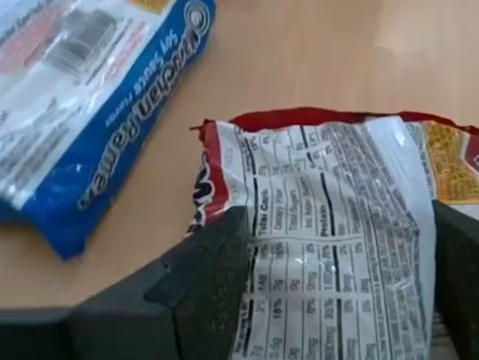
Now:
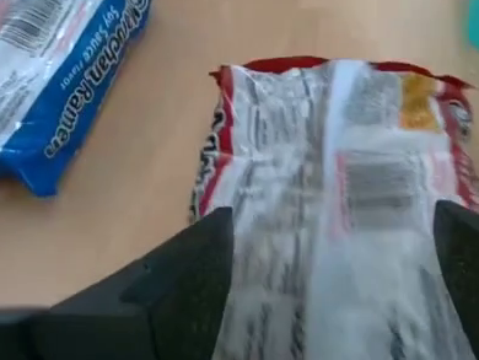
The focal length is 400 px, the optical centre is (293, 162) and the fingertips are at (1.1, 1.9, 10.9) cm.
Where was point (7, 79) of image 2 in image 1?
[46, 109]
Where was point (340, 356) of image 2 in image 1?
out of view
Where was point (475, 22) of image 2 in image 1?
out of view
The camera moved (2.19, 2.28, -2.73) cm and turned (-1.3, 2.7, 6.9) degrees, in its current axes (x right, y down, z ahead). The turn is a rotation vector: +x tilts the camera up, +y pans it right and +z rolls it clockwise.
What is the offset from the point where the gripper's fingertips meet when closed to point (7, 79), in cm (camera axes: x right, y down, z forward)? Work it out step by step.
In image 1: (46, 109)
Lens distortion: small
Corrected for the turn = (46, 109) rotated by (1.3, -2.7, -6.9) degrees = (13, 130)
Shift in y = 130 - 79 = 51 px
Pixels from centre = 130 - 162 = -32 px
Depth = (focal length · move down - pixels from centre · move ahead) / shift = (400 · 2.28 - (-32) · (-2.73)) / 51 = (912 - 87.36) / 51 = 824.64 / 51 = 16.2 cm
Right of the camera = (x - centre x) · depth / focal length = (7 - 293) · 16.2 / 400 = -11.6 cm
Down from the camera = (y - centre y) · depth / focal length = (79 - 162) · 16.2 / 400 = -3.4 cm
From the fingertips = (right, down, depth) - fingertips = (-11.6, -3.4, 16.2) - (1.1, 1.9, 10.9) = (-12.7, -5.3, 5.3) cm
Is that point where the fingertips would close? no
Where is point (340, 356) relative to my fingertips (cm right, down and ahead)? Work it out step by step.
In image 1: out of view, so can't triangulate
Depth ≈ 10.9 cm
Right of the camera = (x - centre x) · depth / focal length = (340 - 293) · 10.9 / 400 = 1.3 cm
Down from the camera = (y - centre y) · depth / focal length = (356 - 162) · 10.9 / 400 = 5.3 cm
From the fingertips = (right, down, depth) - fingertips = (1.3, 5.3, 10.9) - (1.1, 1.9, 10.9) = (0.2, 3.4, 0.0) cm
Is that point where the fingertips would close? no
